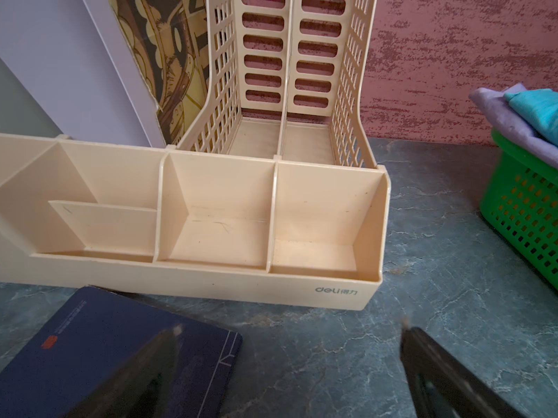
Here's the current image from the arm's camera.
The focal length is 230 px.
[INFO] closer to camera (the dark blue notebook @ (102,347) vs the peach file rack @ (218,217)): the dark blue notebook
[INFO] measured depth of the basket @ (551,232): 0.205 m
[INFO] less depth (pixel (544,68) vs pixel (62,377)): pixel (62,377)
